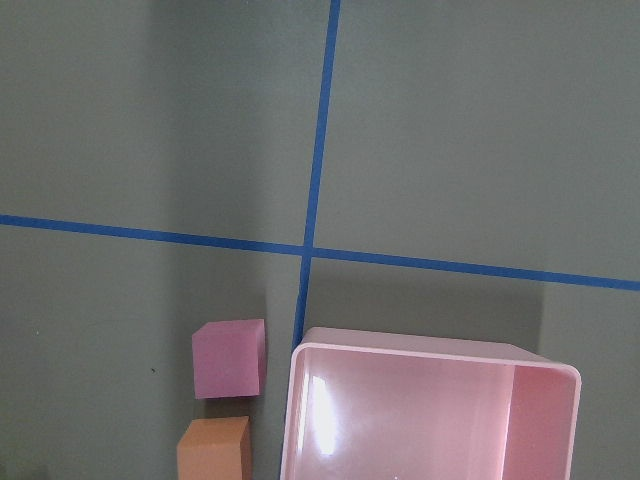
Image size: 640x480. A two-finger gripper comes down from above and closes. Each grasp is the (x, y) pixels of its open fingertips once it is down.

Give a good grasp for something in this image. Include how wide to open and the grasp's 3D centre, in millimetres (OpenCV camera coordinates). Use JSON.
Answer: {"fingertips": [[190, 357], [272, 353]], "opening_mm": 81, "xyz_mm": [-88, 116, 456]}

